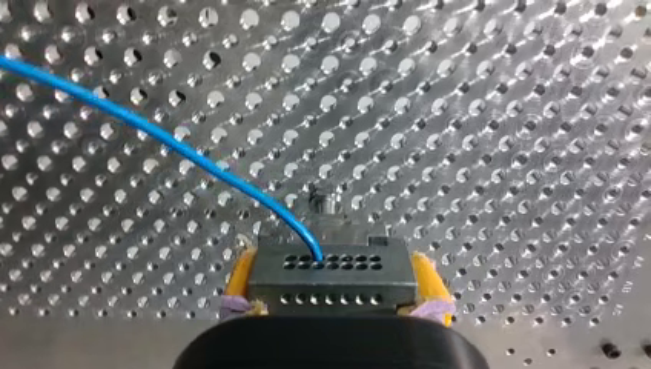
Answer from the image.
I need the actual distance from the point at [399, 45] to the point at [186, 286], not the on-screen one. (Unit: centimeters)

19.9 cm

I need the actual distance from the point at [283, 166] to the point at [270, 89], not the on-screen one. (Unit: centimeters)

4.4 cm

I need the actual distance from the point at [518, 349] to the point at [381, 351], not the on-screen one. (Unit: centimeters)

28.3 cm

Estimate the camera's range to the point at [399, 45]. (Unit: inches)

9.1 in

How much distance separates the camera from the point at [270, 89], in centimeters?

24.1 cm

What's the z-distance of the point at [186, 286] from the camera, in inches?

11.9 in

